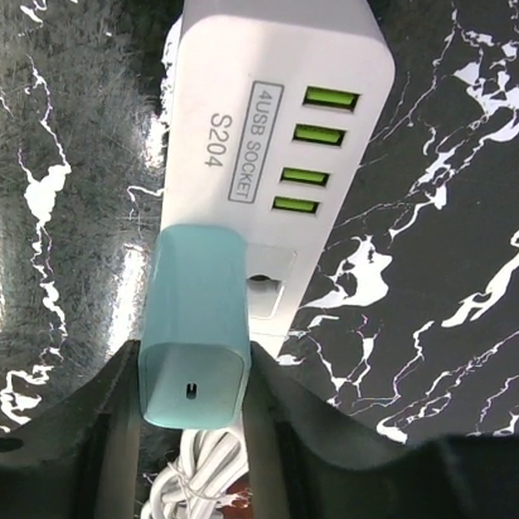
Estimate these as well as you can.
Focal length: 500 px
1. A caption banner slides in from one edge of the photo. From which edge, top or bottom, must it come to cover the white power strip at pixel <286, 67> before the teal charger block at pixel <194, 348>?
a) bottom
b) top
b
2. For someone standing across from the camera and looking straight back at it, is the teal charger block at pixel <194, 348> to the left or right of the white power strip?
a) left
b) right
b
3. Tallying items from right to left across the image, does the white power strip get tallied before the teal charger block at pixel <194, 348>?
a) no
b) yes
b
